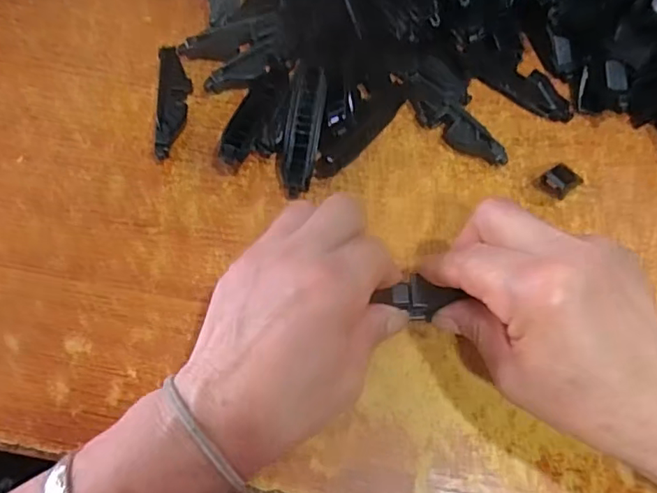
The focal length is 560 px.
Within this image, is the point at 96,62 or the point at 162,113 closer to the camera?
the point at 162,113

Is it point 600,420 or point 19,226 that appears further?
point 19,226

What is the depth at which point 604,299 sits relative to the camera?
220 millimetres

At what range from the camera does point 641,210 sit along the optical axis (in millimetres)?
344

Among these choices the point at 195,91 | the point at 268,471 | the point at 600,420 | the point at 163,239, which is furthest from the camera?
the point at 195,91

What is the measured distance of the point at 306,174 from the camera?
0.332 meters

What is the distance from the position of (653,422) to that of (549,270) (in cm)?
6.9

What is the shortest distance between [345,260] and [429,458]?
110 mm

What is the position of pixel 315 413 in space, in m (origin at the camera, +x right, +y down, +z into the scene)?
(-0.006, 0.070, 0.235)

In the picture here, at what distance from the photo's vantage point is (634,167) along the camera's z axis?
0.357 meters

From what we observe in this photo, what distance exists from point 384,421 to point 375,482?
29 millimetres

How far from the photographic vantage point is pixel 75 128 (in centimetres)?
35.0

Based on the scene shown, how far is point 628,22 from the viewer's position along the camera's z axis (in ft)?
1.211

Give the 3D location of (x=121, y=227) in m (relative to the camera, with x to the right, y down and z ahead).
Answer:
(-0.117, -0.011, 0.319)

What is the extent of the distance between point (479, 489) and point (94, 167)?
0.914 ft

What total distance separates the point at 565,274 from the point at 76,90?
31.2 cm

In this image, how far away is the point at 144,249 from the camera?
0.314 metres

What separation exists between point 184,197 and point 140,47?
0.420 feet

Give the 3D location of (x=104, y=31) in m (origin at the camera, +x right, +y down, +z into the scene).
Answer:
(-0.155, -0.149, 0.390)

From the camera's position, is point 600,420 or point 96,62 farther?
point 96,62

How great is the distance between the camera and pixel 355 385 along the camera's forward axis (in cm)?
25.2

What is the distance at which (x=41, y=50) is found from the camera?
1.234 feet

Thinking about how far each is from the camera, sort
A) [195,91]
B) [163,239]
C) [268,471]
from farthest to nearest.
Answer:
[195,91], [163,239], [268,471]
